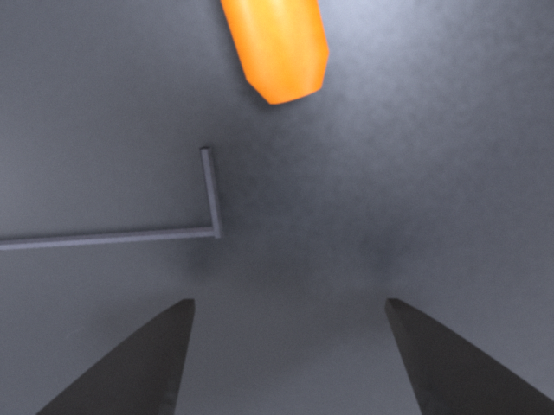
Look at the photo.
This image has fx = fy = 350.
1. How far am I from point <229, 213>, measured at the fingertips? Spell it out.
four centimetres
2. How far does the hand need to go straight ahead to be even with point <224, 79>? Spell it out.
one centimetre
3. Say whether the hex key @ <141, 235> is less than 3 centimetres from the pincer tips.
no
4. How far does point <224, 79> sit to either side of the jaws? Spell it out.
left two centimetres
